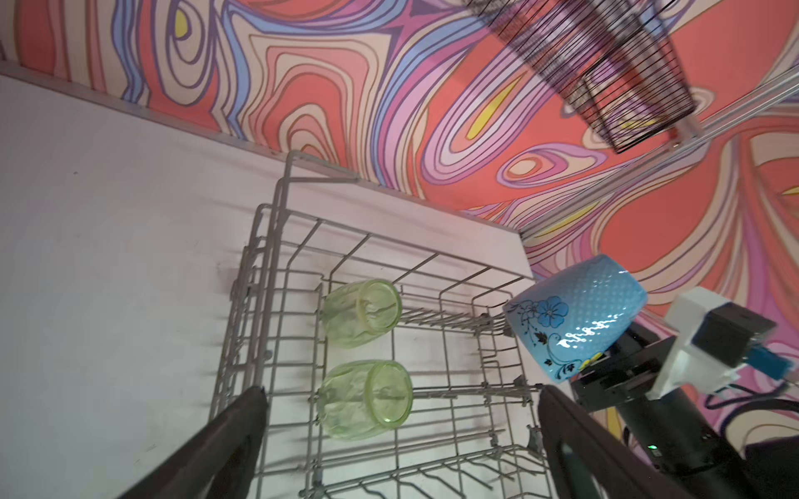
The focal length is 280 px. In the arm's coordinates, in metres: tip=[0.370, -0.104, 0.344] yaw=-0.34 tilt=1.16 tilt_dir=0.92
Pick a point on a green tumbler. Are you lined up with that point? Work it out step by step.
Green tumbler: pixel (364, 401)
Where the gripper would land, going straight down: (235, 436)
Offset right in the image ≈ 0.089 m
Offset up in the image ≈ 0.024 m
Image right, in the arm's axes = (cos(yaw), sin(yaw)) = (cos(-0.34), sin(-0.34)) = (0.943, -0.333)
Image up, in the arm's axes = (-sin(yaw), cos(yaw)) = (0.333, 0.943)
Move = offset right × image right + offset up × image up = 0.089 × (0.943, -0.333) + 0.024 × (0.333, 0.943) = (0.092, -0.007) m
New position = tip + move = (0.370, -0.104) + (0.092, -0.007) = (0.462, -0.111) m
Distance to move = √(0.092² + (-0.007)²) = 0.092 m
Lined up (within 0.02 m)? 0.092 ≥ 0.02, so no
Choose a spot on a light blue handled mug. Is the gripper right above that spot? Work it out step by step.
Light blue handled mug: pixel (570, 316)
Where the gripper would land, going straight down: (235, 436)
Offset right in the image ≈ 0.190 m
Offset up in the image ≈ 0.074 m
Image right, in the arm's axes = (cos(yaw), sin(yaw)) = (cos(-0.34), sin(-0.34)) = (0.943, -0.333)
Image up, in the arm's axes = (-sin(yaw), cos(yaw)) = (0.333, 0.943)
Move = offset right × image right + offset up × image up = 0.190 × (0.943, -0.333) + 0.074 × (0.333, 0.943) = (0.204, 0.007) m
New position = tip + move = (0.370, -0.104) + (0.204, 0.007) = (0.574, -0.097) m
Distance to move = √(0.204² + 0.007²) = 0.204 m
Lined up (within 0.02 m)? 0.204 ≥ 0.02, so no
